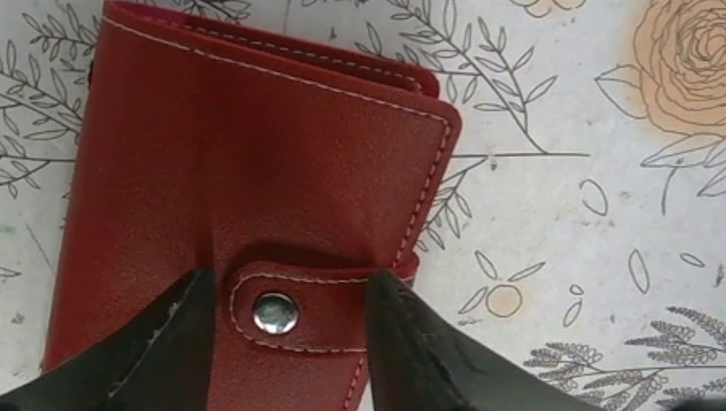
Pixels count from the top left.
1. The spot at [689, 87] is how far from the spot at [178, 68] (m)?
0.117
2. How far off is the spot at [618, 137] from the spot at [12, 257] (m)?
0.148
3. how far between the spot at [223, 178] and the spot at [273, 348]
[m]
0.040
4. Which is farther from the spot the photo was taken from, the spot at [273, 348] or the spot at [178, 68]?
spot at [273, 348]
5. How far into the scene is the spot at [12, 257], counting from the camera (m)?
0.160
6. Let me know the depth of the spot at [223, 178]. [m]
0.139
